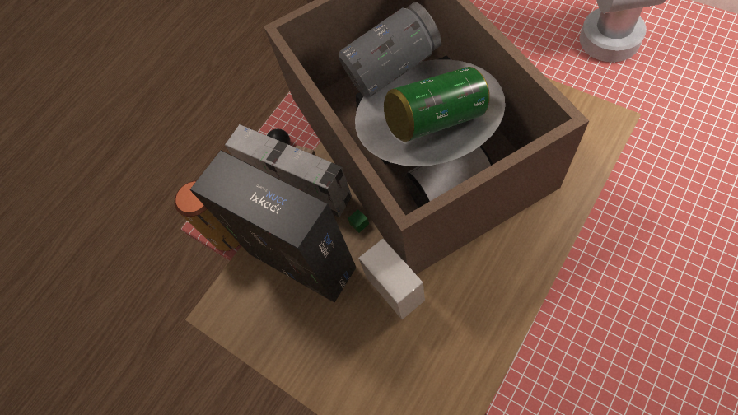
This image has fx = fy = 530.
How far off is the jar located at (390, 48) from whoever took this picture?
Close to 696 mm.
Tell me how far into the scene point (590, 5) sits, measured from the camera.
I'd say 916 mm.
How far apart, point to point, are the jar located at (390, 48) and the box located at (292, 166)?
Roughly 208 mm.
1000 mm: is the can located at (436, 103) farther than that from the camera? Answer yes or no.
no
